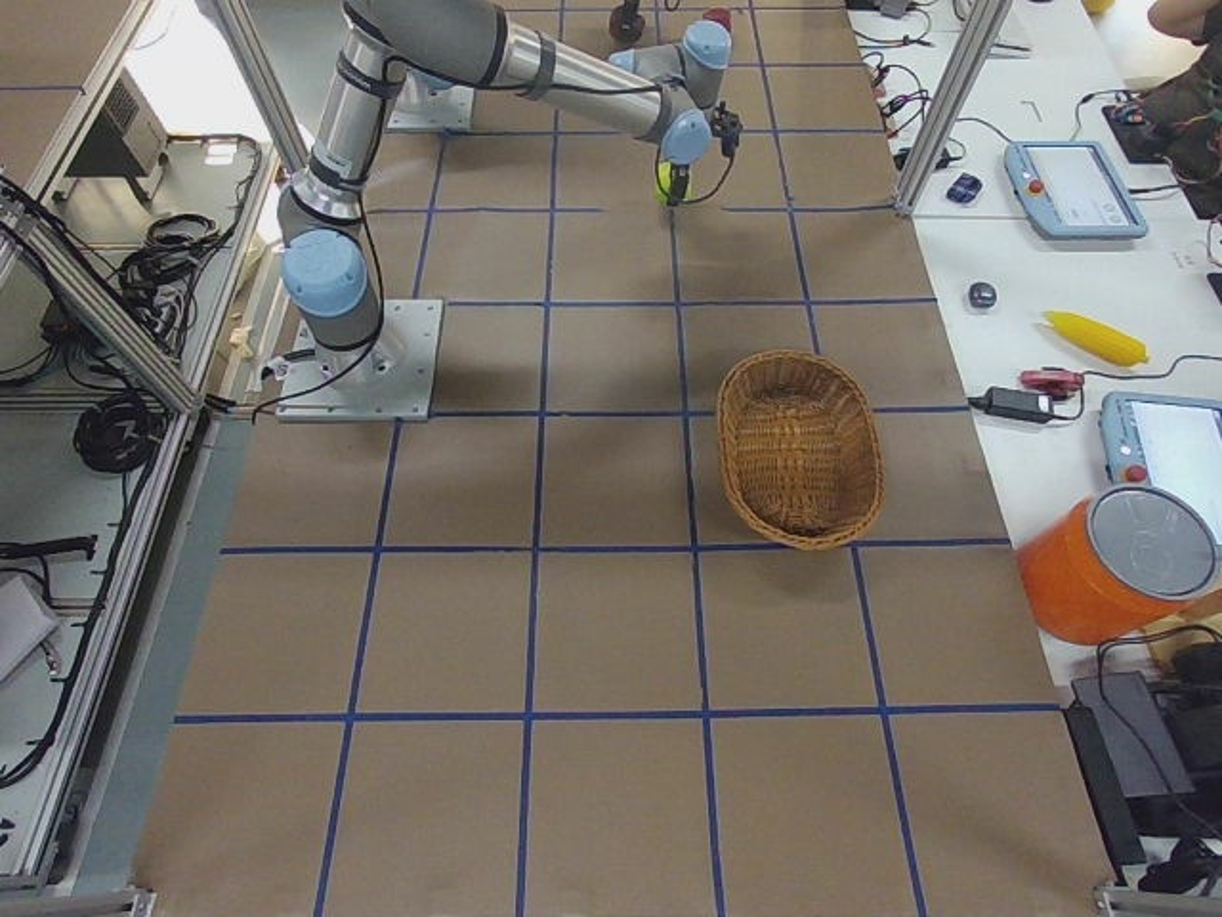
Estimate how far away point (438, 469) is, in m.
1.13
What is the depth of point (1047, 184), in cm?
150.8
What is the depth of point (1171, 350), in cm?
133.2
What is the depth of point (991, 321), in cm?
136.8
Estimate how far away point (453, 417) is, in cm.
118.3
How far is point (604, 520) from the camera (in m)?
1.08
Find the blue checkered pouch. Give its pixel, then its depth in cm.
(965, 188), 152.5 cm
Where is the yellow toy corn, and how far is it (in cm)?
(1112, 346), 129.7 cm
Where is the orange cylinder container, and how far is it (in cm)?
(1119, 560), 91.1 cm
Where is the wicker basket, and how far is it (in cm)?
(800, 438), 113.3 cm
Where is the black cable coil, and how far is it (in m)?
(119, 434), 1.950 m
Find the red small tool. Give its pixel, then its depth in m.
(1053, 381), 1.272 m
